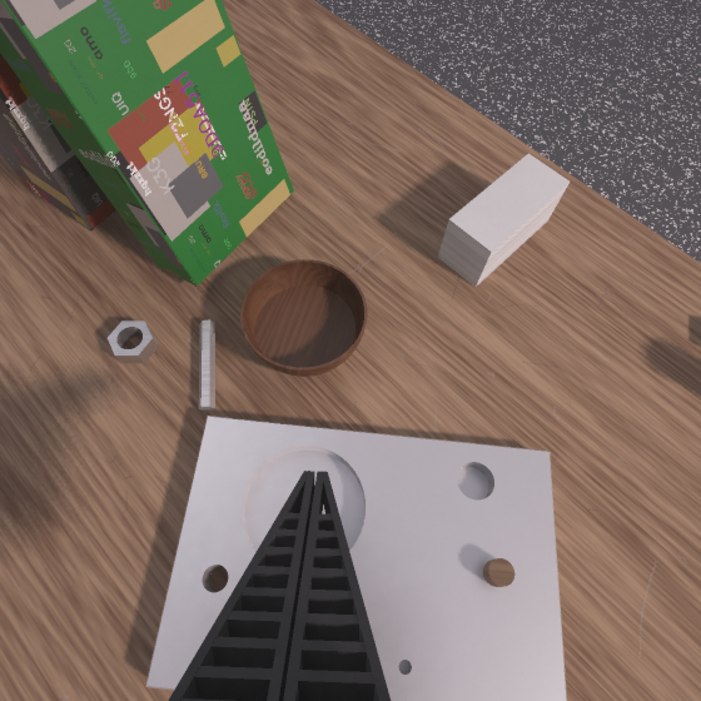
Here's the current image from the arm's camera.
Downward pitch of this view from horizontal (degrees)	65°
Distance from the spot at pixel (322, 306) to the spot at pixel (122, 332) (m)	0.08 metres
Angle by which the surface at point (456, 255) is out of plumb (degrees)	0°
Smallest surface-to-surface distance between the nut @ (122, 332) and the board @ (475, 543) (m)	0.04 metres
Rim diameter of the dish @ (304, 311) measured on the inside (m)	0.05 metres
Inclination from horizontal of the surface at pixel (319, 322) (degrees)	0°
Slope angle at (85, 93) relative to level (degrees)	72°
